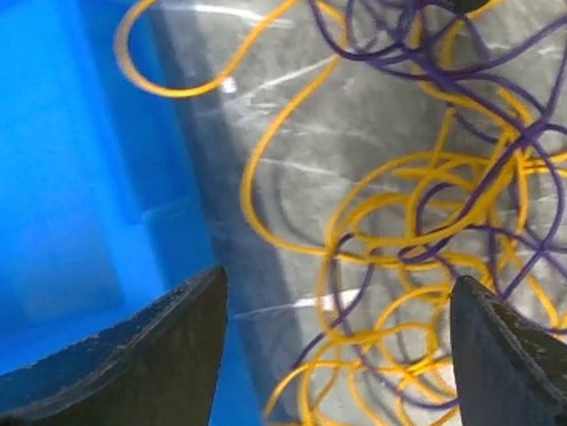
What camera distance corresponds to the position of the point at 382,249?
21.7 centimetres

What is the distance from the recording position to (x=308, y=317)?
232 millimetres

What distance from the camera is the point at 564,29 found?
0.604ft

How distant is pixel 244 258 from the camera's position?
0.785 feet

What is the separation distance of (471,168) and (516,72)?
0.110 feet

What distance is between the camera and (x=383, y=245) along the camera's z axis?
216 mm

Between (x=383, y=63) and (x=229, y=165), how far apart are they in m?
0.068

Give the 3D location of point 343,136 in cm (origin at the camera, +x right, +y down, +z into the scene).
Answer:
(2.1, -2.6, 21.7)

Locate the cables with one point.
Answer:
(446, 210)

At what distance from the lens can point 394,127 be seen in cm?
21.0

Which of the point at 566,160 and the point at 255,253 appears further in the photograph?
the point at 255,253

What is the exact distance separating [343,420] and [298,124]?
0.110 m

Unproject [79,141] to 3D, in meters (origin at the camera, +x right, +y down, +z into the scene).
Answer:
(-0.060, -0.021, 0.194)

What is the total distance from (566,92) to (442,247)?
0.209ft

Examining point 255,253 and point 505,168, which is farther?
point 255,253

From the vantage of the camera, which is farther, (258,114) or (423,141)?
(258,114)

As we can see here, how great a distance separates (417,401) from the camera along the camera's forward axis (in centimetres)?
21.9

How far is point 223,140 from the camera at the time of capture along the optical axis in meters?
0.236
